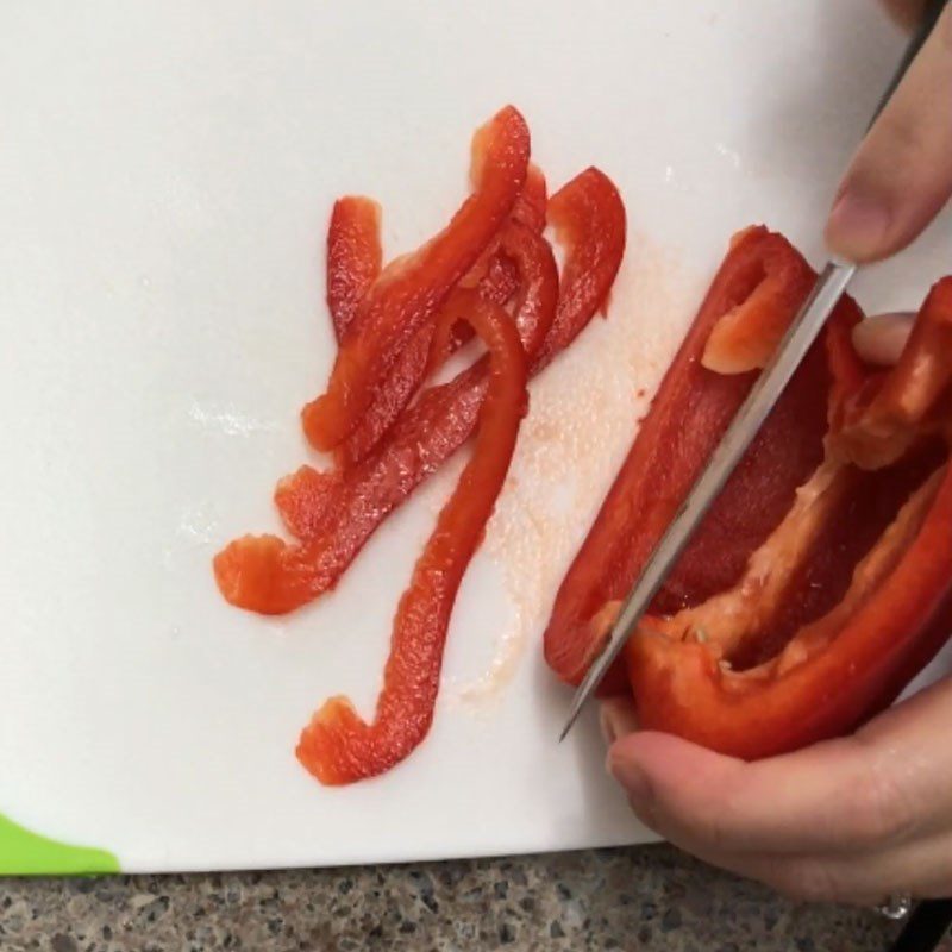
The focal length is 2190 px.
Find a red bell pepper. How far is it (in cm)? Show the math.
Pixel: (430, 584)
Edges: (351, 781), (515, 331)
Span in pixels = sqrt((515 - 351)^2 + (781 - 331)^2) = 479 px
True span: about 9.5 cm
Depth = focal length * true span / span in pixels = 2190 * 9.5 / 479 = 43.4 cm
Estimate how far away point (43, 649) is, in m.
0.430
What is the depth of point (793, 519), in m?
0.425
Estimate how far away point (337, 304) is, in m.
0.442
